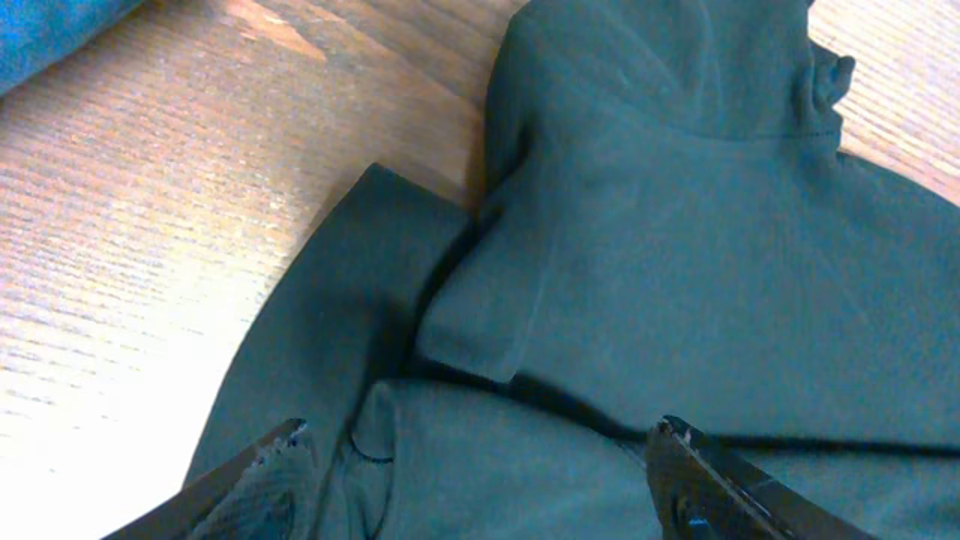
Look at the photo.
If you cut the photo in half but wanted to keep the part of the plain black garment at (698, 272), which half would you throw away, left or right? Left
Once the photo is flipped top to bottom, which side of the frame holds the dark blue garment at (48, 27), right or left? Left
